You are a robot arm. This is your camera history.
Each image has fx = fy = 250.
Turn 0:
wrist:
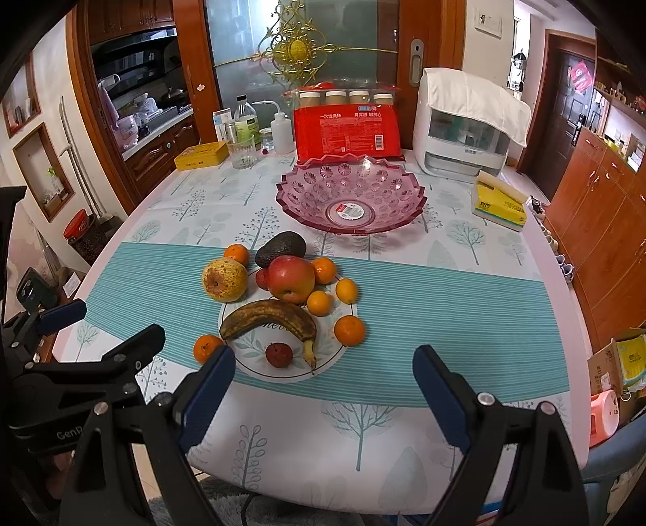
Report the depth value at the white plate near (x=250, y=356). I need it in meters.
0.310 m
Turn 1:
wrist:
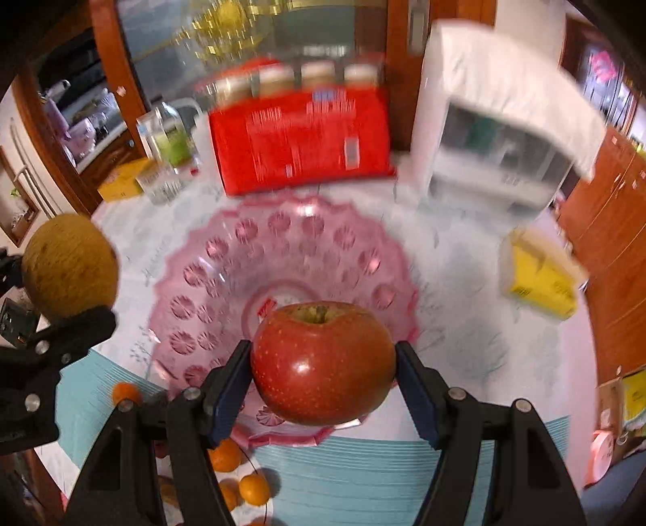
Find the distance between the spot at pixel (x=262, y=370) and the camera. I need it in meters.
0.092 m
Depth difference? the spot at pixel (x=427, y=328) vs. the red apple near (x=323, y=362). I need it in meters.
0.180 m
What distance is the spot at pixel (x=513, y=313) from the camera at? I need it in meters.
0.262 m
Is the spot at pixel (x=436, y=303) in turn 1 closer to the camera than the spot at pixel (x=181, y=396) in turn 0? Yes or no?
No
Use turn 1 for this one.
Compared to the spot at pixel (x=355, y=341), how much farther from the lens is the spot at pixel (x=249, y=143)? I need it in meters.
0.227 m
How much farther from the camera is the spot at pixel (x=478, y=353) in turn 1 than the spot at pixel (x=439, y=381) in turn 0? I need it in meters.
0.156 m
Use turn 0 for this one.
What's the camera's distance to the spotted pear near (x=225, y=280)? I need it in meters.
0.326 m
